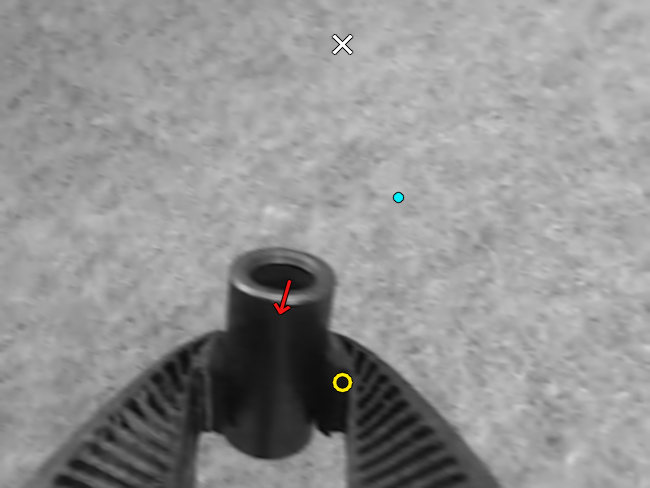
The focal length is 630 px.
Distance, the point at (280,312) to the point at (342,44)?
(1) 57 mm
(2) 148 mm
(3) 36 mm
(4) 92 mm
2
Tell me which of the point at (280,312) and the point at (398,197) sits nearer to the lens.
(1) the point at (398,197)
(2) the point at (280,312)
2
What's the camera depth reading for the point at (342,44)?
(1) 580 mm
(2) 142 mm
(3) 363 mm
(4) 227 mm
4
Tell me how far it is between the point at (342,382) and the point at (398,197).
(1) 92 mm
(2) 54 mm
1
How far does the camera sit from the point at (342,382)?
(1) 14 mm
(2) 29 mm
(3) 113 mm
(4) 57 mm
3
